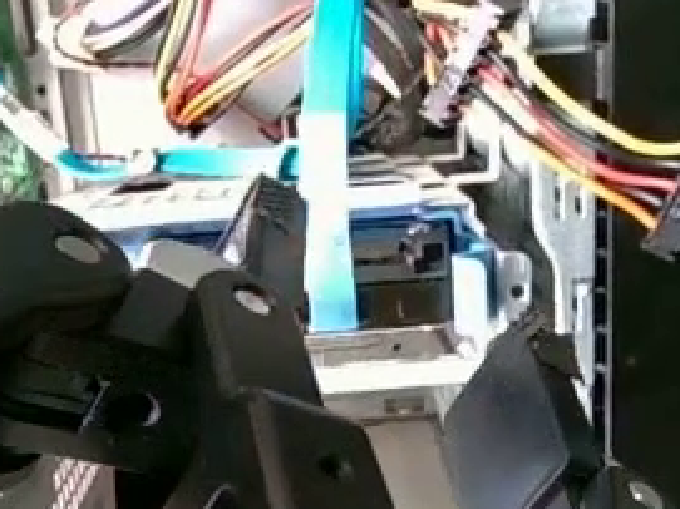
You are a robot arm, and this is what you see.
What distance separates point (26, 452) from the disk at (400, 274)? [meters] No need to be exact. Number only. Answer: 0.13
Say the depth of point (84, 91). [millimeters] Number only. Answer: 361
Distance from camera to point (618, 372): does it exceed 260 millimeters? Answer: no
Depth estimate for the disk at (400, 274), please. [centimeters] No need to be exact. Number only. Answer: 22
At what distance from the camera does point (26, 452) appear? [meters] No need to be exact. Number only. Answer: 0.10
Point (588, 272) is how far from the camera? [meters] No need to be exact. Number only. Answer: 0.21
